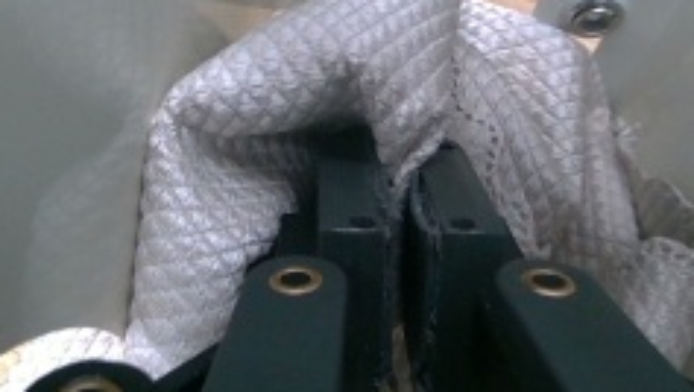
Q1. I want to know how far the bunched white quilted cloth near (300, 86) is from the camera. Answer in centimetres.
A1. 8.9 centimetres

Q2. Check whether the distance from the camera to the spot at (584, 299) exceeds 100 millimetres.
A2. No

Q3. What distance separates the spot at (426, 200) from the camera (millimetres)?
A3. 87 millimetres

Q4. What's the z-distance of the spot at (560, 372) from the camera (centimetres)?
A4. 5.8 centimetres

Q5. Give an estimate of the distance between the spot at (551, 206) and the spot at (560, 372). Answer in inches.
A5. 1.9 inches

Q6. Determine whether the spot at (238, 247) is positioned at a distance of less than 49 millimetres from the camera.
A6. No

